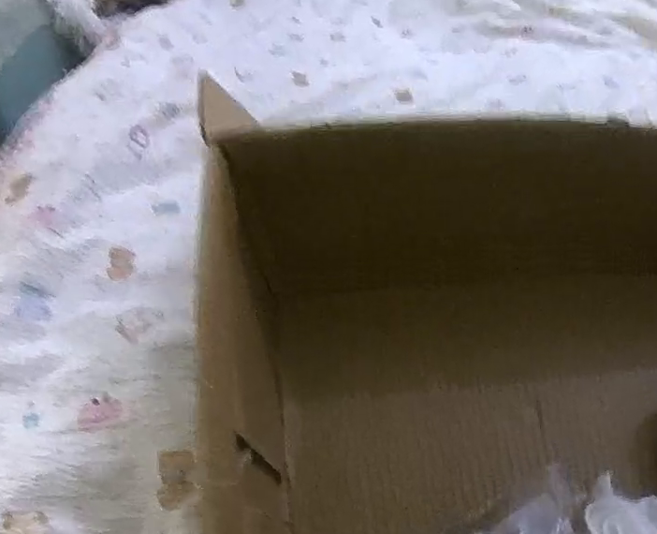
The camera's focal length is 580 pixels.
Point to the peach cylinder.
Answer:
I can't tell, because I don't see any peach cylinder.
Locate a white patterned quilt with one point.
Answer:
x=72, y=333
Is there an open cardboard box in this image? (yes/no)
Answer:
yes
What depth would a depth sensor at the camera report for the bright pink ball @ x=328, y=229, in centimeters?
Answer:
I can't see the bright pink ball here.
